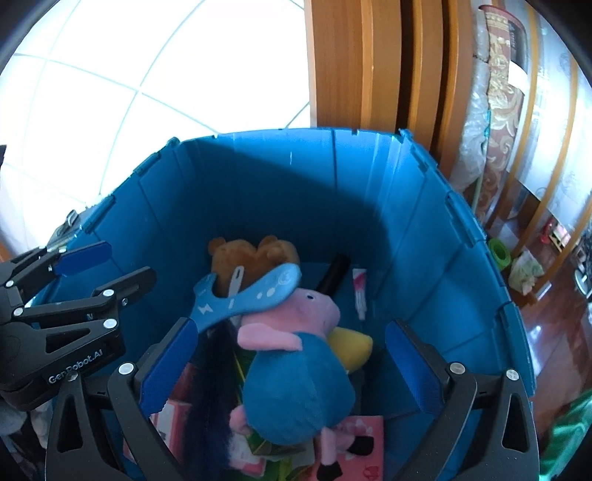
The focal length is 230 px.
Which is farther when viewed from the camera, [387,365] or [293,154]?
[293,154]

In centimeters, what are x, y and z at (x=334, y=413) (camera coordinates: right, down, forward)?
(3.5, 13.3, 15.2)

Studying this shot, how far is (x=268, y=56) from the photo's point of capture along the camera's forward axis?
1.328 feet

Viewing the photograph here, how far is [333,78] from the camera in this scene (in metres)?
0.39

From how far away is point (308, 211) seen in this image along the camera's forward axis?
16.29 inches

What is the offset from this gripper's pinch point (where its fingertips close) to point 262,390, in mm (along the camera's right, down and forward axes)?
(-26, 81, 38)

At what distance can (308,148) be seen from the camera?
332 mm

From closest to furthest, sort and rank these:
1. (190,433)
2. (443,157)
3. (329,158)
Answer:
(190,433)
(329,158)
(443,157)

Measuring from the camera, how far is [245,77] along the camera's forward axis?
17.11 inches

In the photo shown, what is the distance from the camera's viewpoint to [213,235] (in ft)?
1.49

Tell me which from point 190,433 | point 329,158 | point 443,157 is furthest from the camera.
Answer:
point 443,157

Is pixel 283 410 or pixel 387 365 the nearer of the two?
pixel 283 410

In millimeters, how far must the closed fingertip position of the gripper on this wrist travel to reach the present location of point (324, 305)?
137

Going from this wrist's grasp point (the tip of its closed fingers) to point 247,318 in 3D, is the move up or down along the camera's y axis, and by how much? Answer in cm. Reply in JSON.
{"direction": "down", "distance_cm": 3.4}

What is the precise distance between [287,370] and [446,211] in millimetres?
195

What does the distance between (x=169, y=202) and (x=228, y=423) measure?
0.33 meters

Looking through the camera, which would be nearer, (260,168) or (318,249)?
(260,168)

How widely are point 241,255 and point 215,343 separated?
16.4cm

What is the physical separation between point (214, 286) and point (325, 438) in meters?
0.28

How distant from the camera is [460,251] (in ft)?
0.47

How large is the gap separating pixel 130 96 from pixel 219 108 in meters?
0.26

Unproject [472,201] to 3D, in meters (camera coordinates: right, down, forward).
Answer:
(0.705, -0.199, 0.670)

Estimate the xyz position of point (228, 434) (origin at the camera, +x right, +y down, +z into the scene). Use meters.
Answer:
(-0.075, 0.215, 0.199)

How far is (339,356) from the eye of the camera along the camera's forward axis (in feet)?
0.87

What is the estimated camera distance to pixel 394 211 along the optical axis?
299 mm

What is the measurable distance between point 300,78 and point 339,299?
0.55 metres

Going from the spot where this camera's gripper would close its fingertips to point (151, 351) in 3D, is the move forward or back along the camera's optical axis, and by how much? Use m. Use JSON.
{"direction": "back", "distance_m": 0.053}
